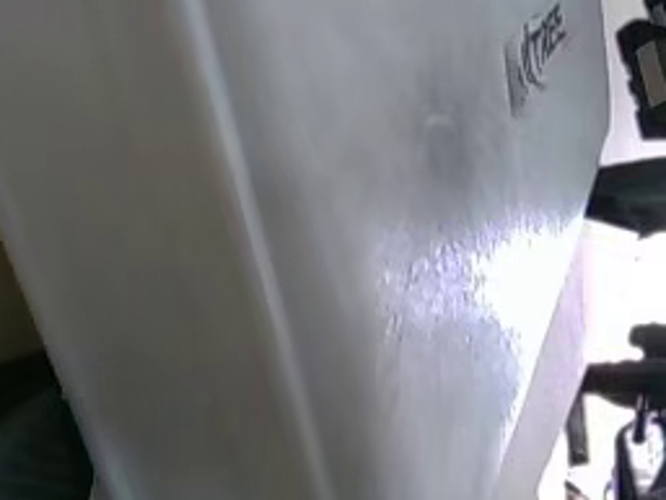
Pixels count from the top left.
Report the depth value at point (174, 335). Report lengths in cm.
Looks like 7.5 cm.
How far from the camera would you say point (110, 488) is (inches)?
3.4 in.
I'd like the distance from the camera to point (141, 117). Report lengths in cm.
I'd say 6.9 cm.
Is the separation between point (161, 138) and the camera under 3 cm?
no
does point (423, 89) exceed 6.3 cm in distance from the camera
yes
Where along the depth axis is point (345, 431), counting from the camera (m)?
Its depth is about 0.076 m.
